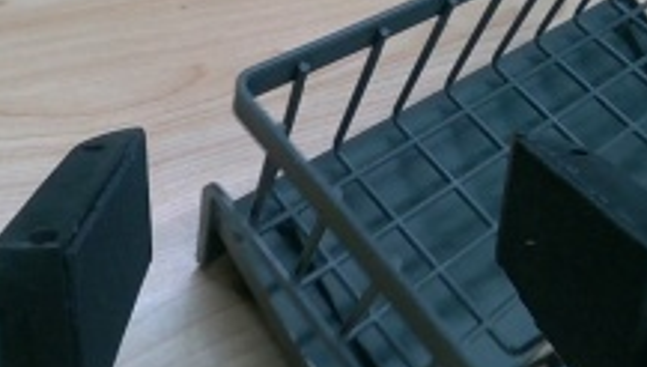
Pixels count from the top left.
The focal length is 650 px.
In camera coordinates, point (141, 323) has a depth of 0.216 metres.
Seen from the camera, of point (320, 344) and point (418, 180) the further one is point (418, 180).
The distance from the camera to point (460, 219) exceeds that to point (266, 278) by 0.048 metres.
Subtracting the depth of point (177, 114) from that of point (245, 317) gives -0.037 metres.
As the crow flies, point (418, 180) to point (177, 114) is 0.101 metres.
